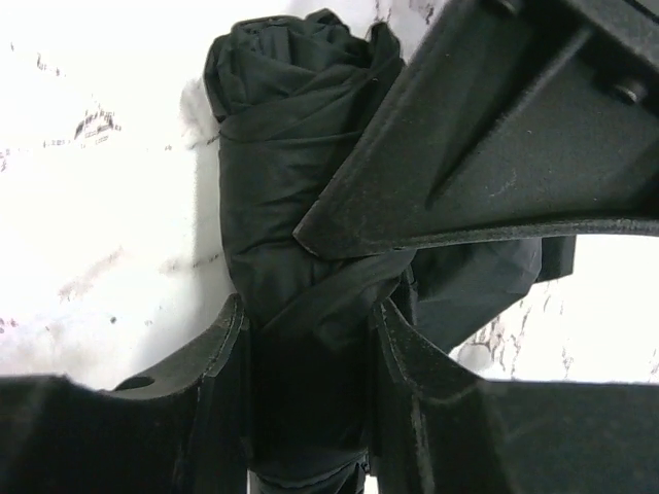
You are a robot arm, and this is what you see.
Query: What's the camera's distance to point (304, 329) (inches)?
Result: 4.6 inches
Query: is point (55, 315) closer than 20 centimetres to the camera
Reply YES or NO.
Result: YES
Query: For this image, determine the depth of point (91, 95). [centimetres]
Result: 12.2 centimetres
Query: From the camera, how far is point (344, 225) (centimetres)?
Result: 10.5 centimetres
